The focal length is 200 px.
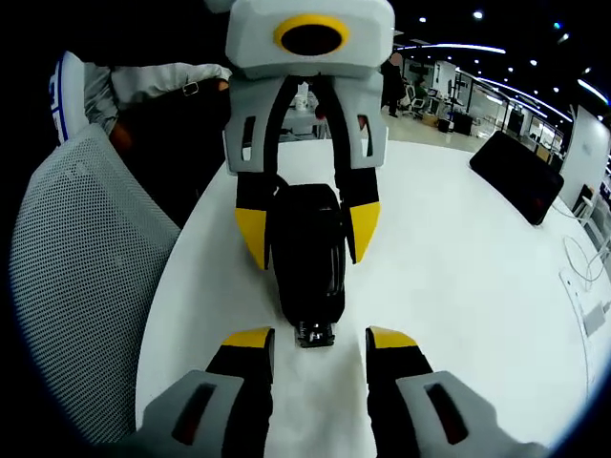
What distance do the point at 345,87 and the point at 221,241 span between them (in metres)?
0.191

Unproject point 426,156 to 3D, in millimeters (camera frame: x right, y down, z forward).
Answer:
(248, -174, 375)

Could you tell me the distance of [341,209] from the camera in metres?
0.134

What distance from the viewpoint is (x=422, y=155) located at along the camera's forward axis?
0.378 metres

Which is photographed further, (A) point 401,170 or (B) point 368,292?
(A) point 401,170

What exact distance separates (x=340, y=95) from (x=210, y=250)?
0.192 meters

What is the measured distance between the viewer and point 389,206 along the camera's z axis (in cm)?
24.5

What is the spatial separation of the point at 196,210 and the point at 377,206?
250mm

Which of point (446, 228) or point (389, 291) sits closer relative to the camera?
point (389, 291)

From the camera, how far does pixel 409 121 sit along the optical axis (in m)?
3.336

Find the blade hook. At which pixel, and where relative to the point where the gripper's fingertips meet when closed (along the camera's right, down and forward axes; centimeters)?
(315, 333), offset (-0.3, 0.5, 0.1)

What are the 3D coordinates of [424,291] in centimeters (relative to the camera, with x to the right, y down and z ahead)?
(9.9, 5.1, 15.7)

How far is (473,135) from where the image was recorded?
3.146m

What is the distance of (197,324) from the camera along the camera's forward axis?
0.140m

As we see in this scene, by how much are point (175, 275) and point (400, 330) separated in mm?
222

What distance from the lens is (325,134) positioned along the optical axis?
33.94 inches

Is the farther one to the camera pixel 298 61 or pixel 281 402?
pixel 281 402

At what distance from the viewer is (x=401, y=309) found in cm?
14.8
